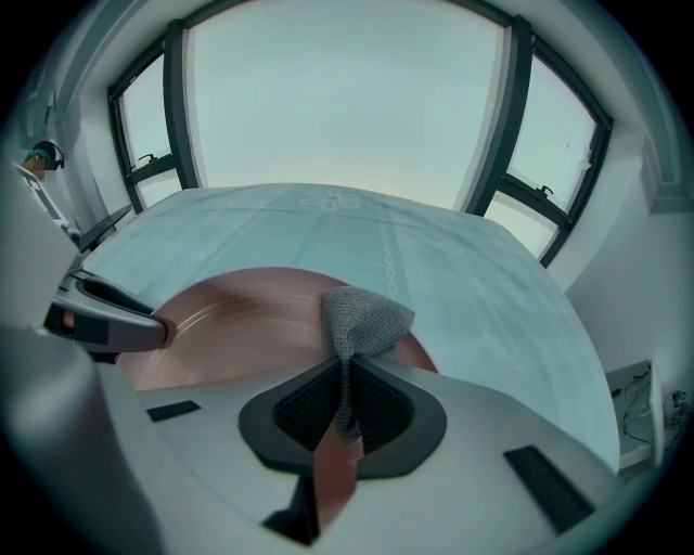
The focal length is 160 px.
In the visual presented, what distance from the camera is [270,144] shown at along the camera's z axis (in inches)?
25.43

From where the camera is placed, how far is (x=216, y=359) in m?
0.105

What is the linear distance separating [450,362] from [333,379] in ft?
0.368

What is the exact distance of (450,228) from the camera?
340 mm

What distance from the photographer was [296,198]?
0.376 metres

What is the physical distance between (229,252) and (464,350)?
32.1 centimetres

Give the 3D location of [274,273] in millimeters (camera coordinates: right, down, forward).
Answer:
(-66, -2, 143)

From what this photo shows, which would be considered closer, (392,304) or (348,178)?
(392,304)

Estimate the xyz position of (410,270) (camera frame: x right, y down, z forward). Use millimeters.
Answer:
(87, -7, 215)

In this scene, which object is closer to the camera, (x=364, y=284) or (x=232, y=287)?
(x=232, y=287)

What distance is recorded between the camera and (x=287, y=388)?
0.202 feet

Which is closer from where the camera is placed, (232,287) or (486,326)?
(232,287)

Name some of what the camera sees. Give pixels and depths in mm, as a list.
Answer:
- grey cloth (361,322): 113 mm

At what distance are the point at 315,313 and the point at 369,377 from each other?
2.93 inches

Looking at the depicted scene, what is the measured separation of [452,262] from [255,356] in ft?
0.948

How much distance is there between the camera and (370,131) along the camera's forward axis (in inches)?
23.10

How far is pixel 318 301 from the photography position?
0.470ft

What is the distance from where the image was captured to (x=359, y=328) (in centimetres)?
11.2
